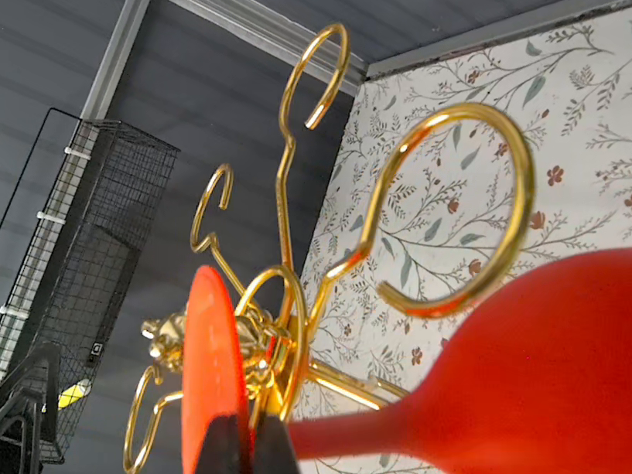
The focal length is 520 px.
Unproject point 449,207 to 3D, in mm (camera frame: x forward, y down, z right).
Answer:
(584, -35, 139)

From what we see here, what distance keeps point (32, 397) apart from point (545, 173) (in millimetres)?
449

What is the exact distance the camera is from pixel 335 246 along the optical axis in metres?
0.763

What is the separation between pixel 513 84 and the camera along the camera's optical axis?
55.0 cm

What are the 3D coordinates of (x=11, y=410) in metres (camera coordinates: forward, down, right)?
(0.350, 0.109, -0.208)

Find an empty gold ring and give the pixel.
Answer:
(518, 196)

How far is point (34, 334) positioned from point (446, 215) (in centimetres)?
55.1

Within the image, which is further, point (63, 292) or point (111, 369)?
point (111, 369)

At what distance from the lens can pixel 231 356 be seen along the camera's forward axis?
100 mm

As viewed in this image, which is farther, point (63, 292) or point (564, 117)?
point (63, 292)

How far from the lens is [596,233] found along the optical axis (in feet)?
1.440

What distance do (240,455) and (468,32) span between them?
659 mm

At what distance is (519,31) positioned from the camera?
576 mm

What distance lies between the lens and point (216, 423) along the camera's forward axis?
0.308 feet

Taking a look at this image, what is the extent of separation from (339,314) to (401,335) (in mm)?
126

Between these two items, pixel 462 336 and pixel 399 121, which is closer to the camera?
pixel 462 336

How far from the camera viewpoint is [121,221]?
725 mm

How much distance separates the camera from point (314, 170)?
87.8 centimetres
